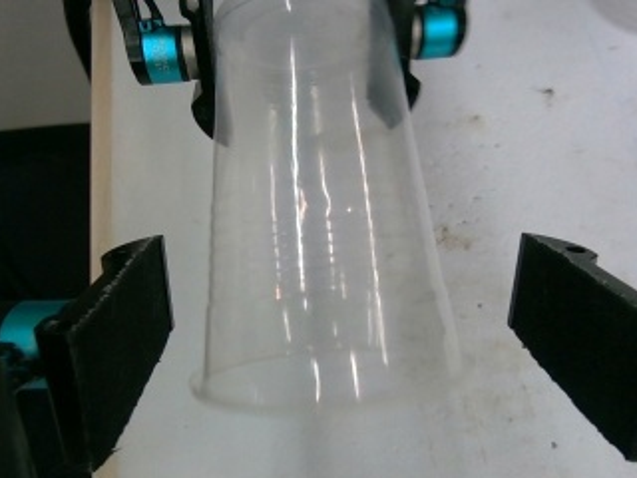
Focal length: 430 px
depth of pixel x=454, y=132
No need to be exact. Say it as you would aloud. twenty-five centimetres
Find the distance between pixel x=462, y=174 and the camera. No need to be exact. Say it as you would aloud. twenty-four centimetres
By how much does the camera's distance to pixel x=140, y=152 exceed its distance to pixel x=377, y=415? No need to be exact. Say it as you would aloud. four centimetres
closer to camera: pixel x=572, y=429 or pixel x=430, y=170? pixel x=572, y=429
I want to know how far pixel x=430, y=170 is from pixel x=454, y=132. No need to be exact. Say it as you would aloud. three centimetres
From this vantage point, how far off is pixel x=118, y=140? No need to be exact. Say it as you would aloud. twenty-four centimetres
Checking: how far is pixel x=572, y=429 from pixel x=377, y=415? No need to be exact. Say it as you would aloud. nine centimetres
